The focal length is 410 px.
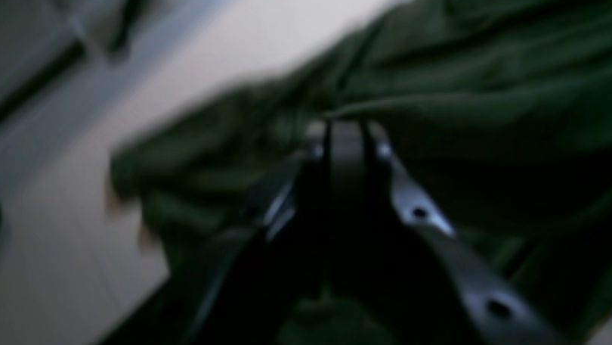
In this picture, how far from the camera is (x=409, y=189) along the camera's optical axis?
92 millimetres

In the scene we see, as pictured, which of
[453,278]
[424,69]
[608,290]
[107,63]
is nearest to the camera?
[453,278]

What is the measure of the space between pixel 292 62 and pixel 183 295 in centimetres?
34.3

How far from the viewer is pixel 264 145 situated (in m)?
0.356

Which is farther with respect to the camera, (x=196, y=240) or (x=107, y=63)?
(x=107, y=63)

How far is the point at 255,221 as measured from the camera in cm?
8.5

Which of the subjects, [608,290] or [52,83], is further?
[52,83]

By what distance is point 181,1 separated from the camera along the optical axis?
49.4cm

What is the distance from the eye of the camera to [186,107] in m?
0.413

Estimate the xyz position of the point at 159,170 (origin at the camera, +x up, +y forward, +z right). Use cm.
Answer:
(0.1, 37.9, -12.9)

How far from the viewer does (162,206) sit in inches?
14.28

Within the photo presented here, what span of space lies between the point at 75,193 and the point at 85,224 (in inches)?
1.57

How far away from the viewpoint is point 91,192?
408 mm

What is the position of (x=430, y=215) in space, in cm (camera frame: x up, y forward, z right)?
(-0.9, 8.4, 2.6)

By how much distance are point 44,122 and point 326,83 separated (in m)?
0.334

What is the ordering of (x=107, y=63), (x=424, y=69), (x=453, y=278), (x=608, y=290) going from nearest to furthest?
1. (x=453, y=278)
2. (x=608, y=290)
3. (x=424, y=69)
4. (x=107, y=63)

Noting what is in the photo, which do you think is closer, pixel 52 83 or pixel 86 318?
pixel 86 318

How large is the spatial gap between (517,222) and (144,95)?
0.374 m

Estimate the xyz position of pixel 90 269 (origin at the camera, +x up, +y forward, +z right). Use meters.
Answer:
(-0.083, 0.365, -0.182)

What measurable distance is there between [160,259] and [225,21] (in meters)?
0.256

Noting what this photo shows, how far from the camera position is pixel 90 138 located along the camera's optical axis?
1.456 feet

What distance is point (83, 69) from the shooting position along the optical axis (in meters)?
0.503
